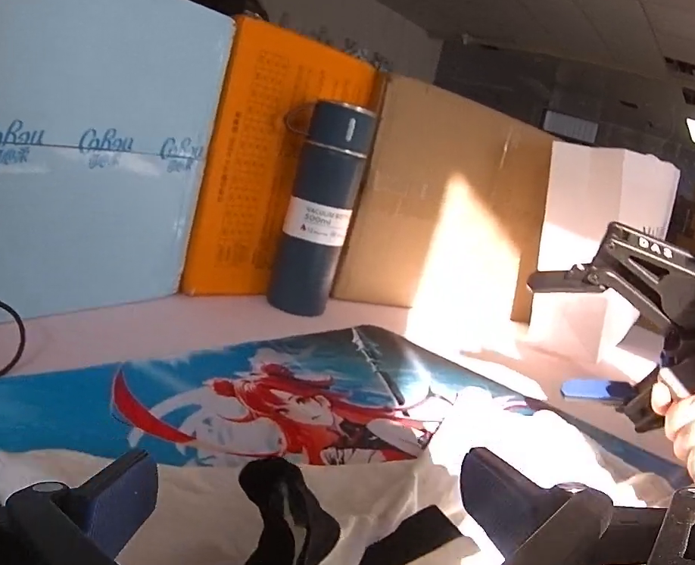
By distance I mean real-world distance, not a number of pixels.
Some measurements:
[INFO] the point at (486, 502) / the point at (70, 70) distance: 39 centimetres
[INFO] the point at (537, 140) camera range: 75 centimetres
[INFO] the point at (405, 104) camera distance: 64 centimetres
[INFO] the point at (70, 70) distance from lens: 35 centimetres
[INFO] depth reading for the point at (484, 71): 584 centimetres
